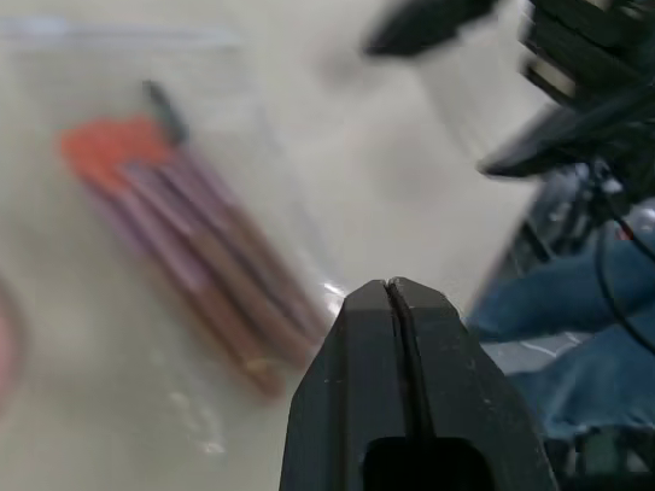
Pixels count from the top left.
Q: What's the camera depth reading for the point at (623, 104)?
A: 17.8 cm
Q: What's the as-the-crow-flies distance from the point at (461, 23) to the point at (399, 308)?
A: 19.3 cm
Q: Where along the depth axis is the point at (315, 291), counting from the camera?
A: 22.4 cm
Q: Tell me the distance from the viewpoint to the point at (612, 139).
A: 18.4 cm
Q: Please determine whether the point at (461, 23) is closer to the camera than the point at (399, 308). Yes or no?
A: no
